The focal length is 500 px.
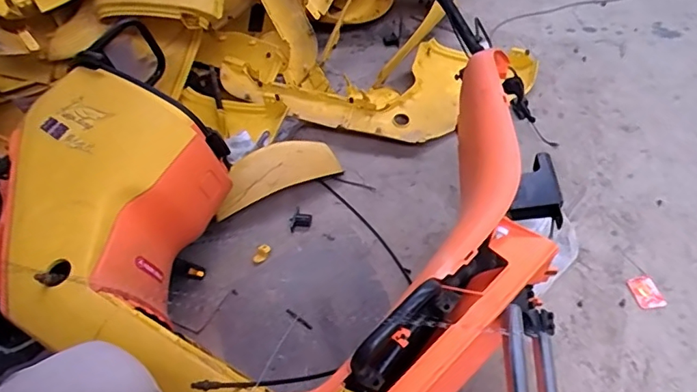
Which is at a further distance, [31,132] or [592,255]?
[592,255]

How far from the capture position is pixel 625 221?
1.101m

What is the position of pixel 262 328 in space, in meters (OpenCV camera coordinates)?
(-0.166, 0.255, 0.963)

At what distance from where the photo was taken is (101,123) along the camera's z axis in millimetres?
822

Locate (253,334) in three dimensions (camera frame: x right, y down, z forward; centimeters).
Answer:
(-18.1, 26.4, 95.5)

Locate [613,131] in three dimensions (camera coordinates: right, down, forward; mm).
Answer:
(697, -170, 1323)

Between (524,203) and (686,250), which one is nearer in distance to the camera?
(524,203)

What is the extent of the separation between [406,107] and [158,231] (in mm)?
762

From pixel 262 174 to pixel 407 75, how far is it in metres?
0.617

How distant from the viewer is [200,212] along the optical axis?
3.036ft

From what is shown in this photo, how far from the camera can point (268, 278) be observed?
1035mm

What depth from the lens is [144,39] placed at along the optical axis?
115.6 centimetres

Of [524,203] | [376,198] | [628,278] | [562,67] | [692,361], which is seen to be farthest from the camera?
[562,67]

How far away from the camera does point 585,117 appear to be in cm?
136.4

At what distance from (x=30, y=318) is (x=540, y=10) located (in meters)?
1.720

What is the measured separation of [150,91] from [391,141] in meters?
0.643

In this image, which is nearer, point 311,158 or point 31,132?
point 31,132

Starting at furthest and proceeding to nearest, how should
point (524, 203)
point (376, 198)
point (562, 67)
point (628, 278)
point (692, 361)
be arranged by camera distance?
point (562, 67) > point (376, 198) > point (628, 278) > point (692, 361) > point (524, 203)

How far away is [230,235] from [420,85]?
2.203 feet

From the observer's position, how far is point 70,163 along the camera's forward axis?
81.9 centimetres

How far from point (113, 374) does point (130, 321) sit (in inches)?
10.20

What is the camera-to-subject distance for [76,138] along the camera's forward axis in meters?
0.814

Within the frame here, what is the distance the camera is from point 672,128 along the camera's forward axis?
132.0 centimetres
